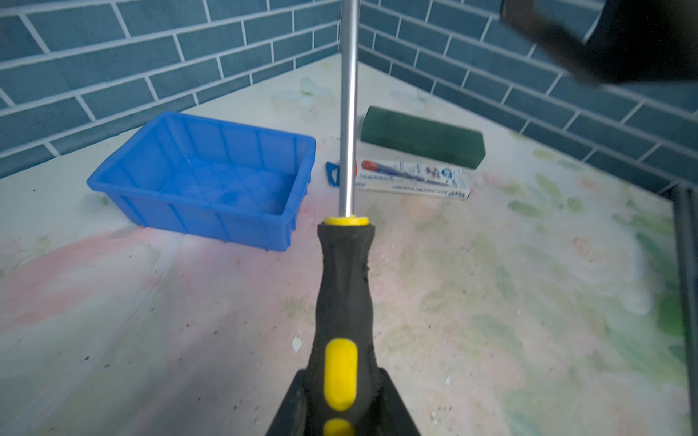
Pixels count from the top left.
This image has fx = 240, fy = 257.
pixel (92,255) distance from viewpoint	242 millimeters
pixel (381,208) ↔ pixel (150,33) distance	411 millimeters
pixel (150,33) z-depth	355 millimeters
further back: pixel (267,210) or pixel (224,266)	pixel (267,210)
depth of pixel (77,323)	206 millimeters
